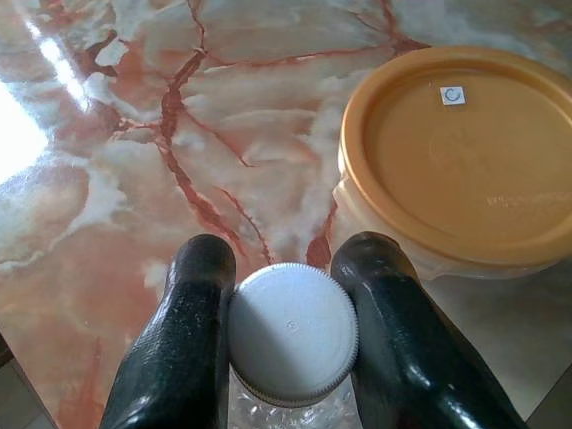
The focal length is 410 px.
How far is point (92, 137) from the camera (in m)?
0.287
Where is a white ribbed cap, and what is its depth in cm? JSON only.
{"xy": [293, 329], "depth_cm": 8.1}
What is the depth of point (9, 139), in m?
0.293
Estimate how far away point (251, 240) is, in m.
0.243
